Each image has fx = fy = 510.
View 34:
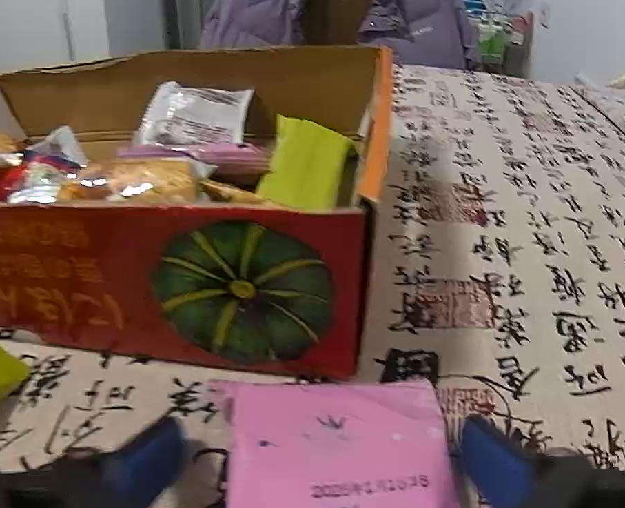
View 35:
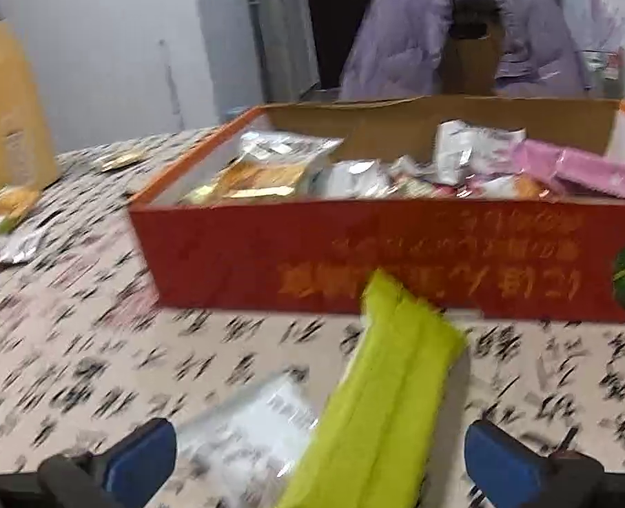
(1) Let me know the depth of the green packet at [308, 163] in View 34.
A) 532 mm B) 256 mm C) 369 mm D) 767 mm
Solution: B
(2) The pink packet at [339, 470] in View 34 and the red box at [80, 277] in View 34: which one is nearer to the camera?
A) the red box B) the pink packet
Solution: B
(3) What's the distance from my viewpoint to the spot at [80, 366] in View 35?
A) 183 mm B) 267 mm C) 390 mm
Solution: B
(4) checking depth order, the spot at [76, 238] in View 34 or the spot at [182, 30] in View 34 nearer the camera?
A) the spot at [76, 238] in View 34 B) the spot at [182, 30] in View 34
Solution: A
